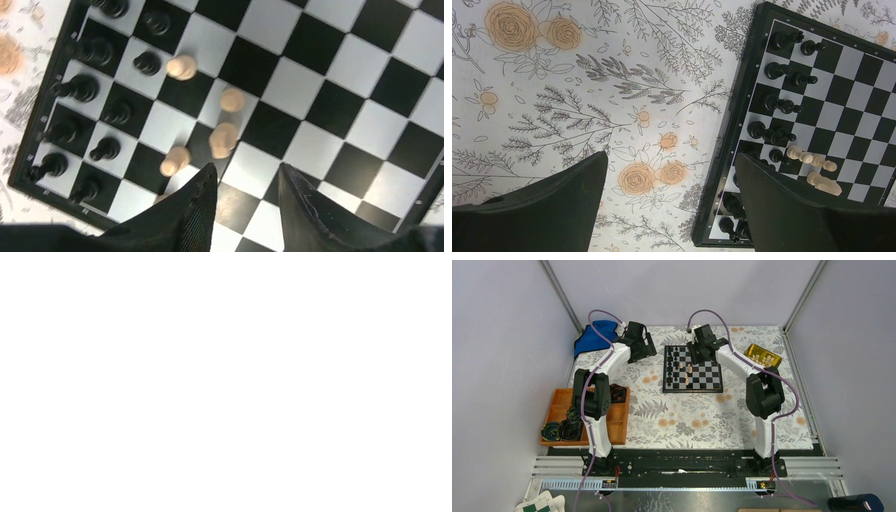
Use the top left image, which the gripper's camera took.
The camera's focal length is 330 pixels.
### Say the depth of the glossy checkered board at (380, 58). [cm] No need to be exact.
20 cm.

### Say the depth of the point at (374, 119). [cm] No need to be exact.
21 cm.

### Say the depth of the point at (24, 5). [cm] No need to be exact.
25 cm.

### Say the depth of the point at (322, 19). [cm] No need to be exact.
20 cm.

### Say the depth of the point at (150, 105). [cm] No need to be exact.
23 cm.

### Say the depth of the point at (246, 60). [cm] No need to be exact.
22 cm.

